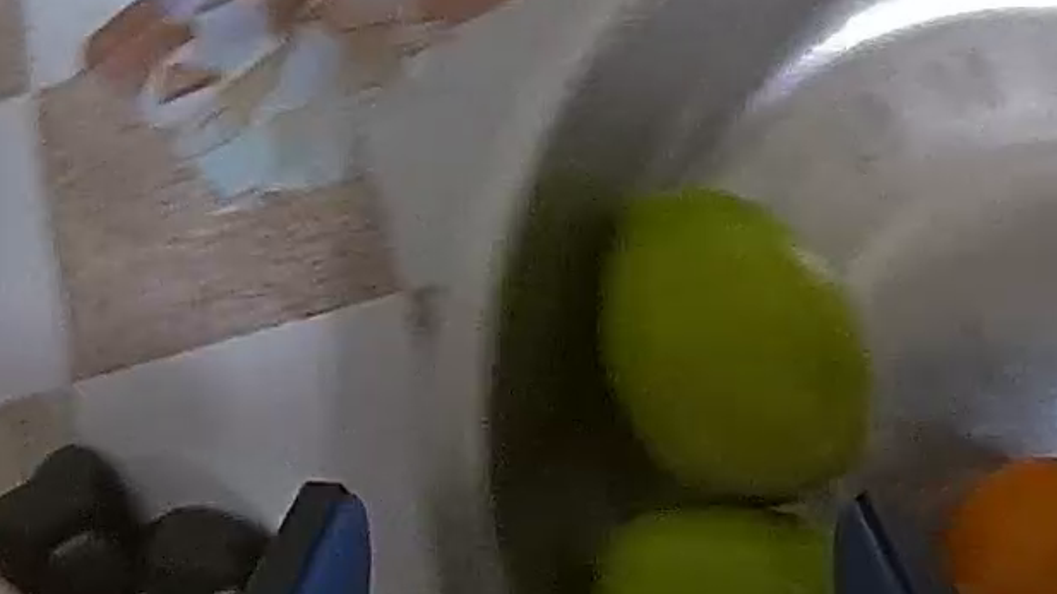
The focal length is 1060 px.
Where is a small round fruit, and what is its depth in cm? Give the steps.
Position in the image: (728, 339)
Opposite edges: (679, 191), (782, 499)
Size in pixels = √((782 − 679)² + (499 − 191)²) = 325 px
Actual size ≈ 5.0 cm
Distance from the camera = focal length × actual size ÷ size in pixels = 1060 × 5.0 ÷ 325 = 16.3 cm
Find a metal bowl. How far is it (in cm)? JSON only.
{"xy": [958, 38], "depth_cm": 19.8}
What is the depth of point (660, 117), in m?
0.179
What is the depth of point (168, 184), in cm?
18.9
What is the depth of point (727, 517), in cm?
15.0
